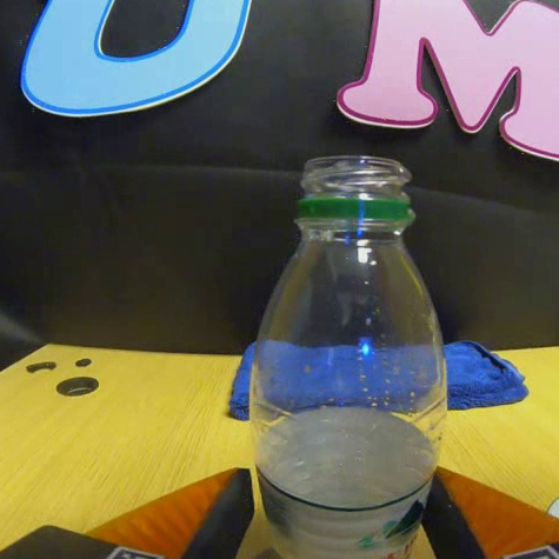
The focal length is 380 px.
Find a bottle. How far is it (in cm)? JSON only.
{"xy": [350, 360], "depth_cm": 9.8}
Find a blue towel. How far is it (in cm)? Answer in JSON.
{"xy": [485, 380], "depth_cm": 40.8}
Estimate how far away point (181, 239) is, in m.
0.405
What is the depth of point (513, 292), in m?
0.505
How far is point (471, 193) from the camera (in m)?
0.429
